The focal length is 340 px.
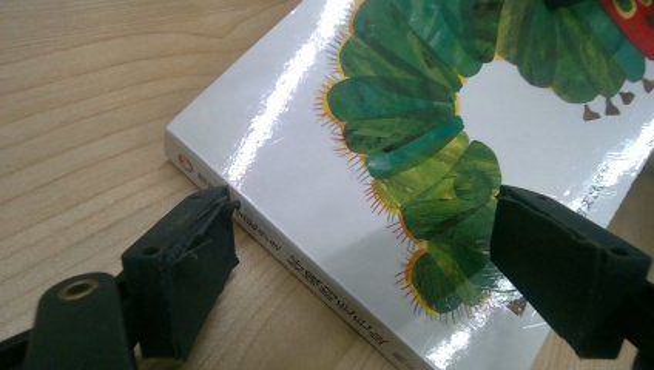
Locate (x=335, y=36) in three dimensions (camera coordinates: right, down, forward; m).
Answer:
(0.003, -0.050, 0.112)

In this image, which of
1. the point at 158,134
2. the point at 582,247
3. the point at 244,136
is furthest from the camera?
the point at 158,134

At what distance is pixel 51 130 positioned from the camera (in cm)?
10.5

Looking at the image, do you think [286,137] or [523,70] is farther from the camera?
[523,70]

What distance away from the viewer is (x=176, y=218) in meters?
0.072

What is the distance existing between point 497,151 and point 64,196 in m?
0.136

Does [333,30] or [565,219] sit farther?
[333,30]

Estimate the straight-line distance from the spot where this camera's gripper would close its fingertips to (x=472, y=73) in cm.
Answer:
6.6

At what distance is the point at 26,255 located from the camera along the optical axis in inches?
3.41

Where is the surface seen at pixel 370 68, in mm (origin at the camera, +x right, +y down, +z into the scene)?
(14, -39, 111)

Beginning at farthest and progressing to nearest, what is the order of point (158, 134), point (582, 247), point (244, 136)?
1. point (158, 134)
2. point (244, 136)
3. point (582, 247)

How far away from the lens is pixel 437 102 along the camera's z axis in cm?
11.3

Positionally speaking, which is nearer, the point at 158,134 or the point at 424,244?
the point at 424,244

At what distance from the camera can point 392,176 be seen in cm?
10.0

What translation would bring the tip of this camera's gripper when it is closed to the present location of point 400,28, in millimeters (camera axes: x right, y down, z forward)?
(17, -64, 7)

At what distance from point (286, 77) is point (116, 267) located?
7.3cm

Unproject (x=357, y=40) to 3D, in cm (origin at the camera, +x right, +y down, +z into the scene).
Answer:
(1.0, -4.9, 11.4)

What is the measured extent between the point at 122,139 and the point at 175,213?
57 millimetres

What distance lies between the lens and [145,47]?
0.446 feet

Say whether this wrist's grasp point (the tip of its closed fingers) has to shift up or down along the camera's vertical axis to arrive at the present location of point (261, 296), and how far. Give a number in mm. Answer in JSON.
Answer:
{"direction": "down", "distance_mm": 27}

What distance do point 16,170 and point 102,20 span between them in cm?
7.4

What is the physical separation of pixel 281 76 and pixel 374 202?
48 mm

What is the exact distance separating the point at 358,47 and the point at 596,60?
101mm

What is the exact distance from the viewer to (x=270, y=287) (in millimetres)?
106

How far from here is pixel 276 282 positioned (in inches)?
4.23

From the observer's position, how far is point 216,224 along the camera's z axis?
0.078 metres

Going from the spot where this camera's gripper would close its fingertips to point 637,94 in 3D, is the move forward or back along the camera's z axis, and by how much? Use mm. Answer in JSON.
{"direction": "forward", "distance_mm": 22}
